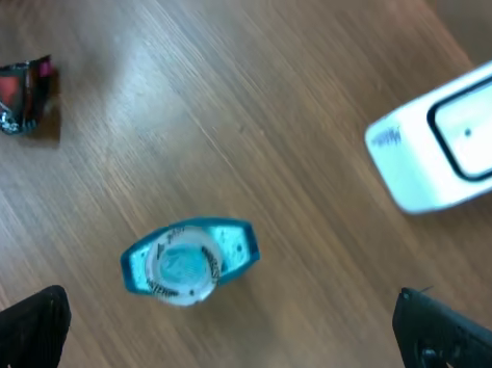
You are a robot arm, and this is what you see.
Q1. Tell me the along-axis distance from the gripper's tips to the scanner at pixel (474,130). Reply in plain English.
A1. The approach depth from the fingertips to the scanner at pixel (474,130) is about 18.6 centimeters.

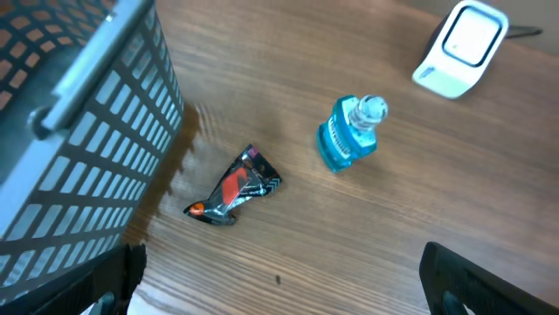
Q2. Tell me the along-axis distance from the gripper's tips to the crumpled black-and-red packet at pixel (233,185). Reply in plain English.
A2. The approach depth from the fingertips to the crumpled black-and-red packet at pixel (233,185) is about 28.0 centimeters.

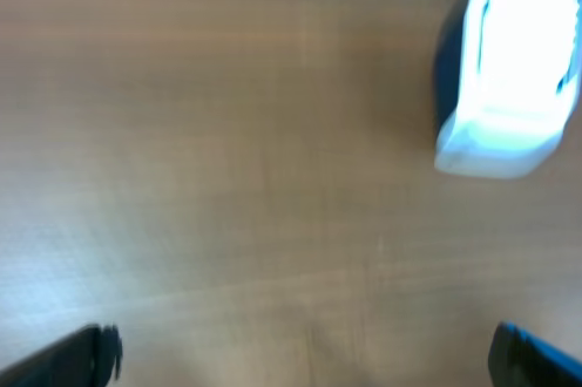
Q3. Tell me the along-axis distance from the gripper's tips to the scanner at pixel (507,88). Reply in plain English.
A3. The approach depth from the fingertips to the scanner at pixel (507,88) is about 21.3 centimeters.

